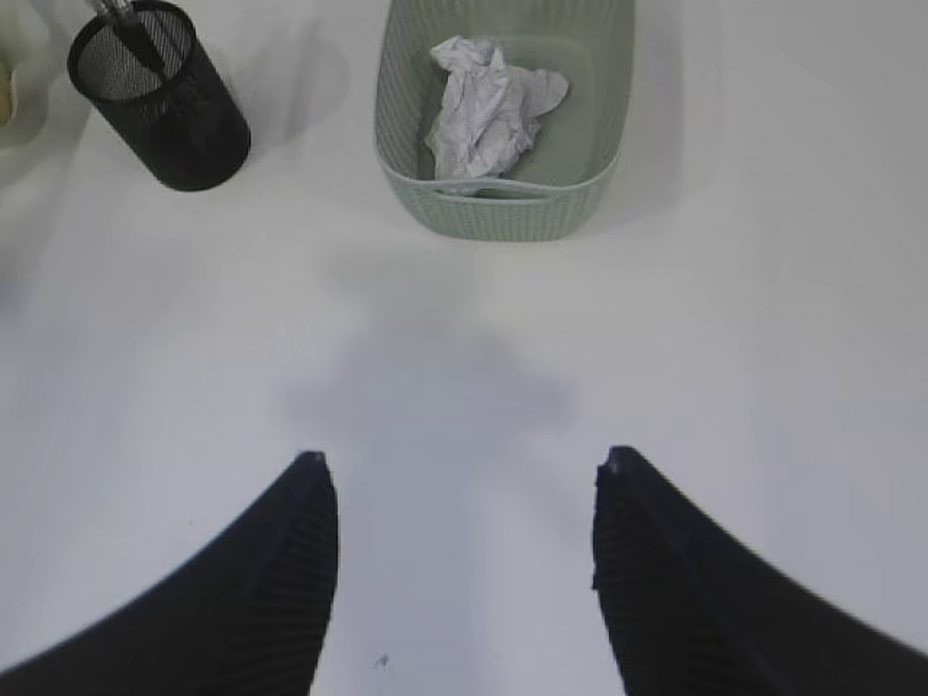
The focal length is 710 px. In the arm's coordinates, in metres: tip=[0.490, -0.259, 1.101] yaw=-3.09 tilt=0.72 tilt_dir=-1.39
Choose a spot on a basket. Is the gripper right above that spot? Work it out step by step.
Basket: pixel (500, 190)
Going straight down, the gripper lands at: (509, 510)
Offset right in the image ≈ 0.001 m
Offset up in the image ≈ 0.191 m
Image right, in the arm's axes = (cos(yaw), sin(yaw)) = (cos(-3.09), sin(-3.09)) = (-0.999, -0.052)
Image up, in the arm's axes = (-sin(yaw), cos(yaw)) = (0.052, -0.999)
Move = offset right × image right + offset up × image up = 0.001 × (-0.999, -0.052) + 0.191 × (0.052, -0.999) = (0.009, -0.191) m
New position = tip + move = (0.490, -0.259) + (0.009, -0.191) = (0.499, -0.450) m
Distance to move = √(0.009² + (-0.191)²) = 0.191 m
Lined up (within 0.02 m)? 0.191 ≥ 0.02, so no
